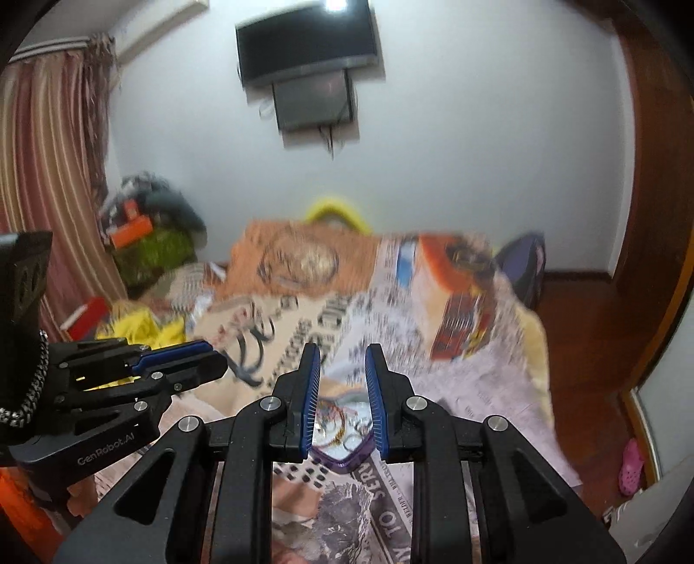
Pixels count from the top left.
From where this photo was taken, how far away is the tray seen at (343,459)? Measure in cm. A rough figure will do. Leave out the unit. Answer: 23
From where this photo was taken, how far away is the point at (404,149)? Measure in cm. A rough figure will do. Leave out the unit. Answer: 123
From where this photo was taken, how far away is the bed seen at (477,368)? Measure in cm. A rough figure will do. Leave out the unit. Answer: 34
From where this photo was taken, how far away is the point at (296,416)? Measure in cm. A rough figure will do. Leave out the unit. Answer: 8
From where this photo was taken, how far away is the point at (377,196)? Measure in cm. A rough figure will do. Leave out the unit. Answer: 139
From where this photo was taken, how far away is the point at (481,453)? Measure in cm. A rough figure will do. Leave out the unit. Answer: 6
